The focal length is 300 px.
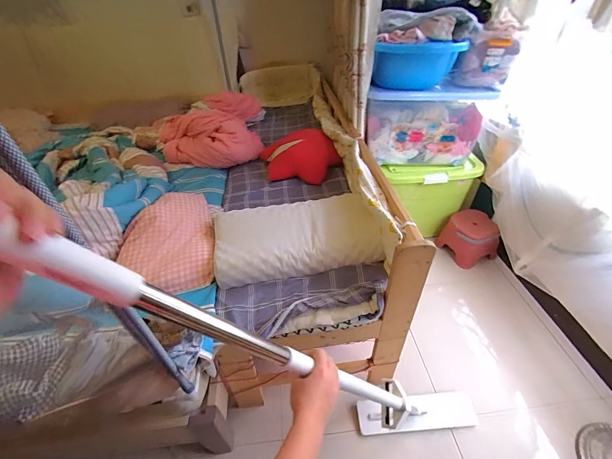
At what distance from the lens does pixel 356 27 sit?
46.74 inches

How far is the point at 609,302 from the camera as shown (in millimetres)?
1046

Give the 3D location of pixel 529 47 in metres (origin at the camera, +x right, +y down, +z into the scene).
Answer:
(1.025, -0.836, 1.397)

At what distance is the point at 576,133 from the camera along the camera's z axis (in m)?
1.45

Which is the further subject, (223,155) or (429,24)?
(223,155)

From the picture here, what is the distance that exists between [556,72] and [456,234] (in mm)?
875

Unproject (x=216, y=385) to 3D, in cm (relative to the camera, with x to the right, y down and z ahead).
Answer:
(-29.6, 51.6, 99.5)

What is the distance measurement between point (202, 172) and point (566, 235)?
64.74 inches

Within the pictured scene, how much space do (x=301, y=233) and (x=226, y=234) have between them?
10.94 inches

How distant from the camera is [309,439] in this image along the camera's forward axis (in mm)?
383

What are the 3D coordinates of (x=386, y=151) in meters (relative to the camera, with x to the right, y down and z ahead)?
(0.410, -0.398, 1.555)

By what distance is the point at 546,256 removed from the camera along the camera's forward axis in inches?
51.92

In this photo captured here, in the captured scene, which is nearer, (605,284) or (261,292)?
(261,292)

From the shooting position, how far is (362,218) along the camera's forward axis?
112.4cm

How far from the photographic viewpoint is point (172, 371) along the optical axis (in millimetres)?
649

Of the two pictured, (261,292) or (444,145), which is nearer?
(261,292)

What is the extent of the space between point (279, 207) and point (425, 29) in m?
0.89

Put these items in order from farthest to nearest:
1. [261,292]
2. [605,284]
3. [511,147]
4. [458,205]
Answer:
[458,205] → [511,147] → [605,284] → [261,292]

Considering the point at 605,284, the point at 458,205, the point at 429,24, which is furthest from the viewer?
the point at 458,205

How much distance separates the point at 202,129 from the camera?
1.51 meters

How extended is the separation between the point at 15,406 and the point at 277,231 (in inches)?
31.21

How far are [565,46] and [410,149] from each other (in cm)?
76.9

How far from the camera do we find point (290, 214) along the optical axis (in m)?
1.13
